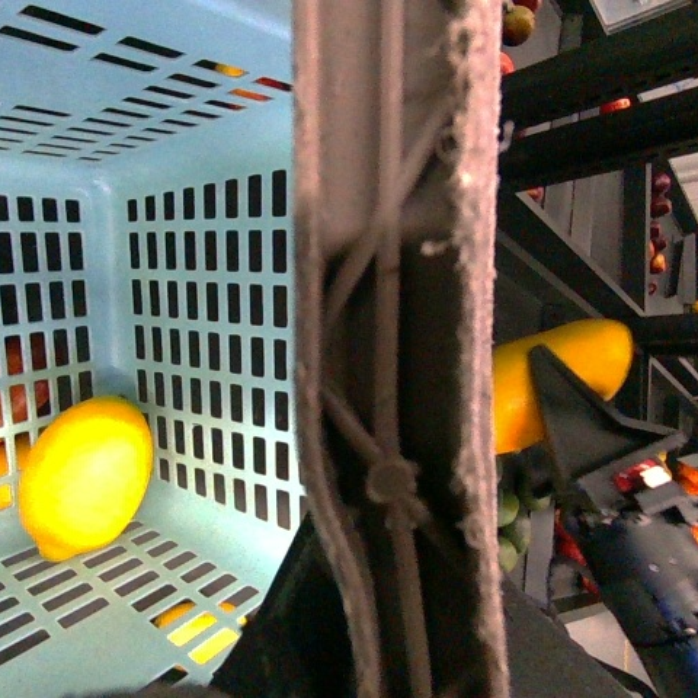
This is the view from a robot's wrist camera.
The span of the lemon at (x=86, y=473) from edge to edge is 85 mm.
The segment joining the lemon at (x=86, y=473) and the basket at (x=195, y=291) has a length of 108 mm.
